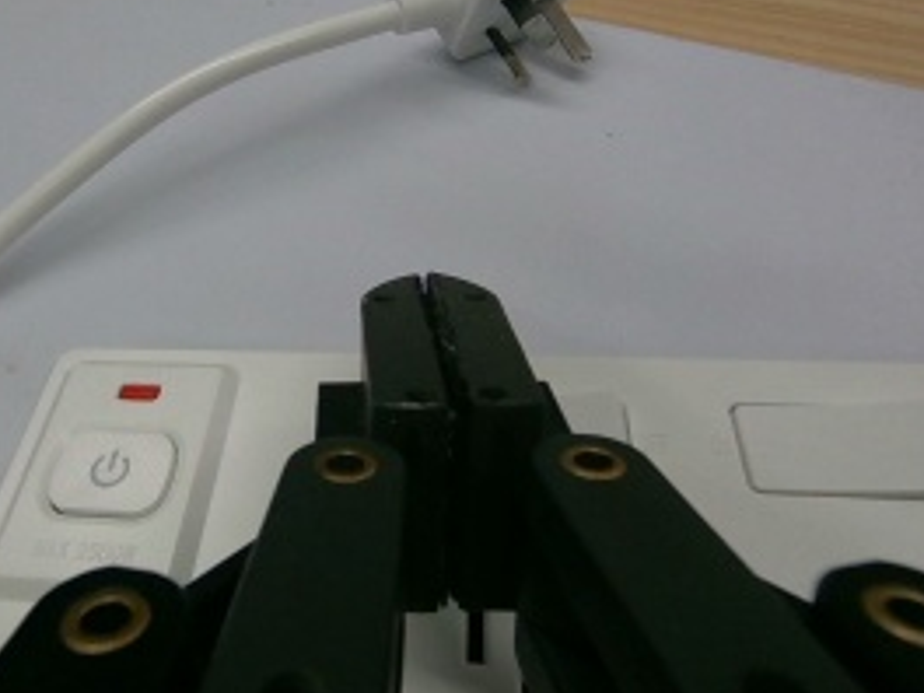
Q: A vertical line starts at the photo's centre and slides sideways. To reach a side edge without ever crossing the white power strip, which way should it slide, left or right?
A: left
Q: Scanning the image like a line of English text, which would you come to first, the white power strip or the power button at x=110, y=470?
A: the power button
